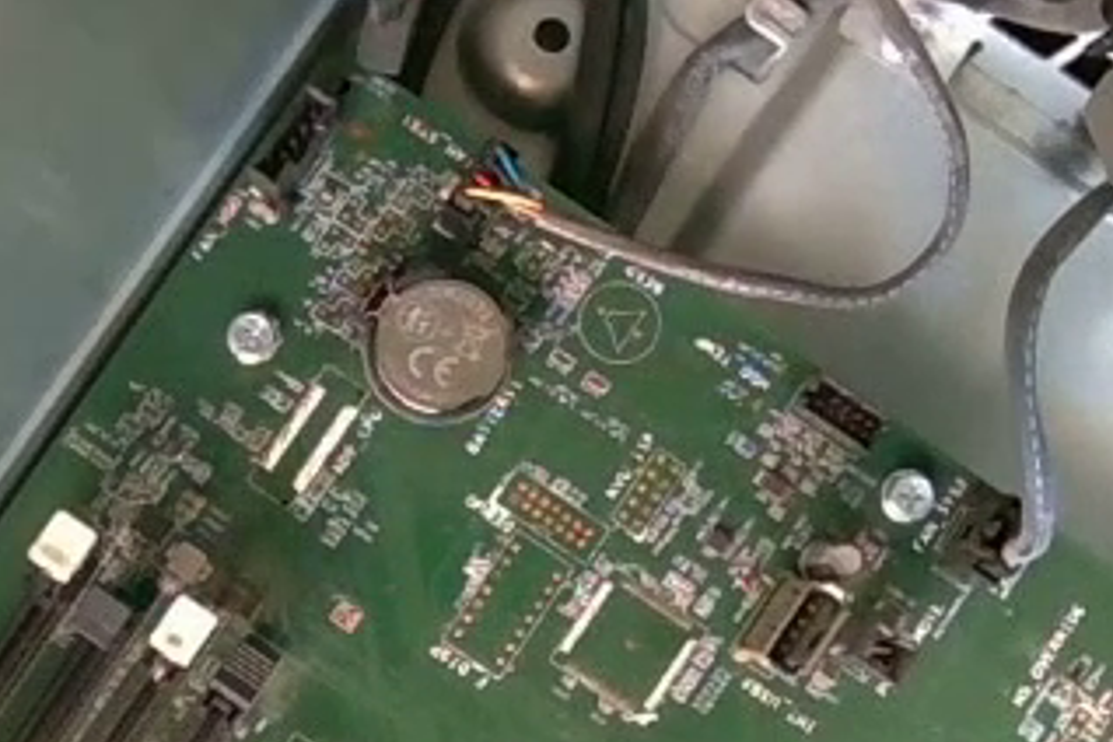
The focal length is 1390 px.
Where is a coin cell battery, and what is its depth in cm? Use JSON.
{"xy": [442, 341], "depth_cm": 20.3}
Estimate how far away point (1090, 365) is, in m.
0.22
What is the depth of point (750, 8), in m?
0.22
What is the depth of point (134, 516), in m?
0.21
